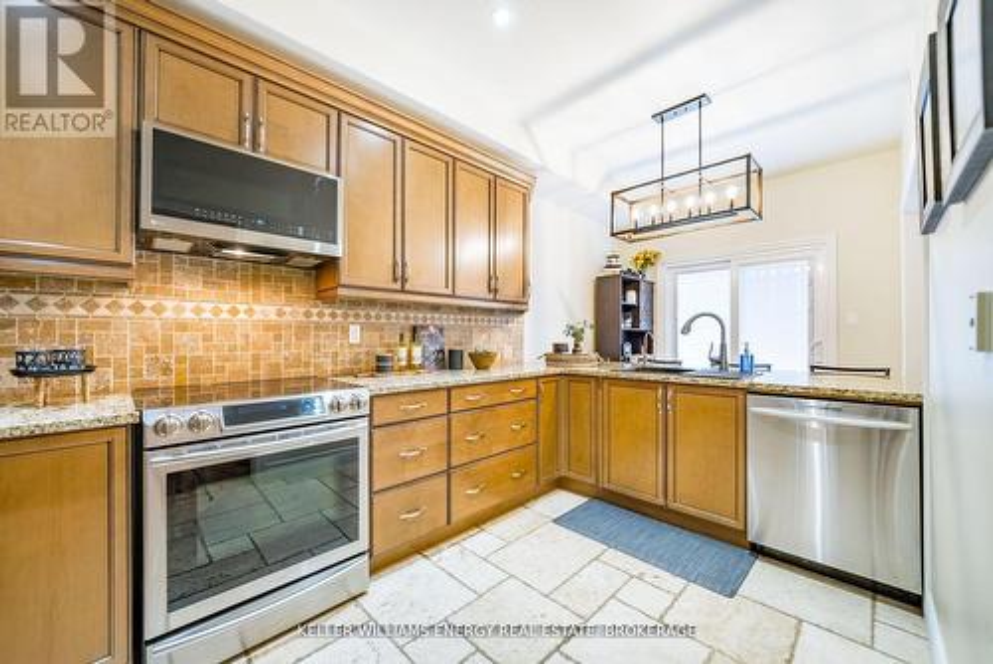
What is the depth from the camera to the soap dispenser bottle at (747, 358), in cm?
259.0
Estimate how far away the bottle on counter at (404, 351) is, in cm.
277.3
